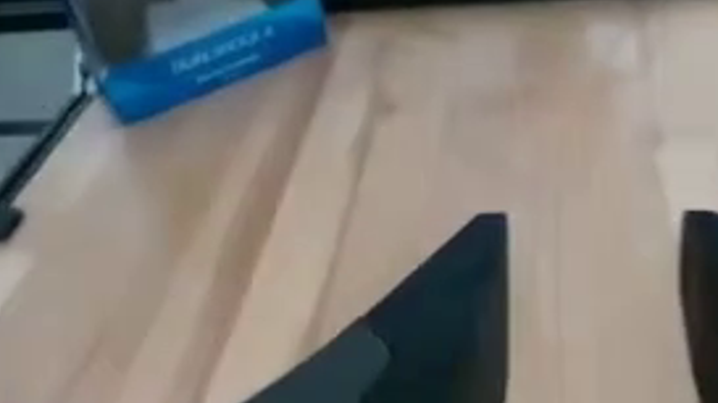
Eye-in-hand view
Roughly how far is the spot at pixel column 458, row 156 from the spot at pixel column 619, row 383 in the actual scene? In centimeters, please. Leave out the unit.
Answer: 19.7
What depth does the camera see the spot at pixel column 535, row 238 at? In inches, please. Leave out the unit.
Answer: 18.5
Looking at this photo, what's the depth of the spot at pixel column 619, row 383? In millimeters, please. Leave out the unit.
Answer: 387
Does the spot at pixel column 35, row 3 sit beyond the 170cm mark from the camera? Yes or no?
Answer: no
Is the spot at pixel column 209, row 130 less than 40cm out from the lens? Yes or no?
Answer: no
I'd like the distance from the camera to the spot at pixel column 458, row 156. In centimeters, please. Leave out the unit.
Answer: 54.0
